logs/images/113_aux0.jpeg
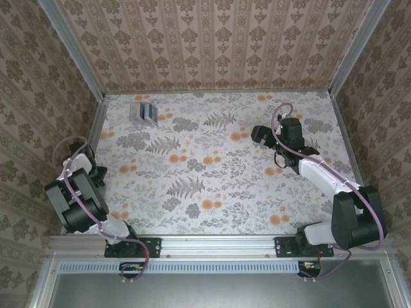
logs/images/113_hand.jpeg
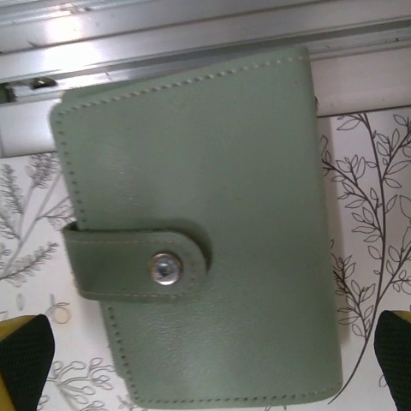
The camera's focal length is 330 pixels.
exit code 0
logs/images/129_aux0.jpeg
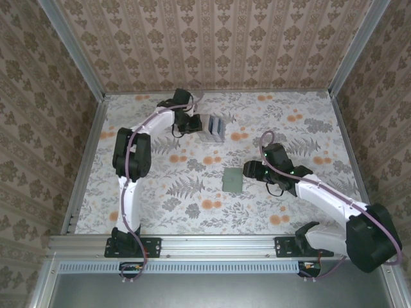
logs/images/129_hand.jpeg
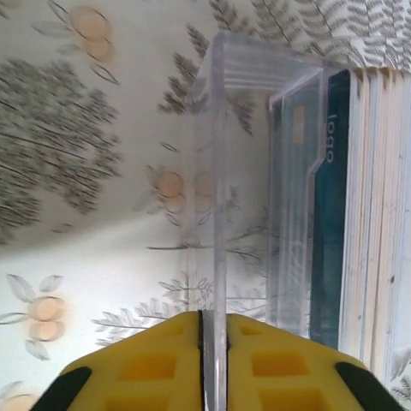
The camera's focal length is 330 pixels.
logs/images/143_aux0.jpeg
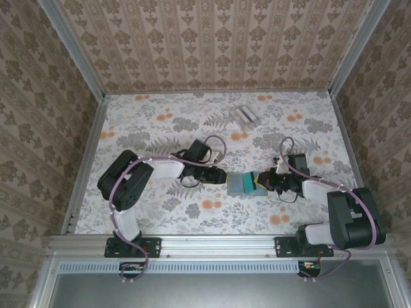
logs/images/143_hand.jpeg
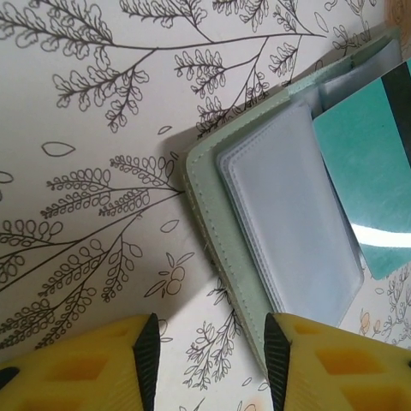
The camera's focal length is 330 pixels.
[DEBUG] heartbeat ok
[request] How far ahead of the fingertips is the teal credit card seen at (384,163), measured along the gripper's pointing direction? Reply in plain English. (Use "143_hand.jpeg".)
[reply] The along-axis distance from the fingertips to the teal credit card seen at (384,163) works out to 65 millimetres.
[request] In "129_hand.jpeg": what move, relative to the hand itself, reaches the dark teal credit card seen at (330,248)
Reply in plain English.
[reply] To land the fingertips on the dark teal credit card seen at (330,248), translate the gripper 40 millimetres to the right, 9 millimetres up and 26 millimetres forward.
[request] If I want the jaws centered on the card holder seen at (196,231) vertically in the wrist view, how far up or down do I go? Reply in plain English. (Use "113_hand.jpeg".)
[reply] Seen from the wrist camera, the card holder seen at (196,231) sits off the gripper axis vertically, at 23 millimetres up.
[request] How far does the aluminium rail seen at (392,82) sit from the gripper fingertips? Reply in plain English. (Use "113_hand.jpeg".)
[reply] From the end effector fingertips to the aluminium rail seen at (392,82) it is 93 millimetres.
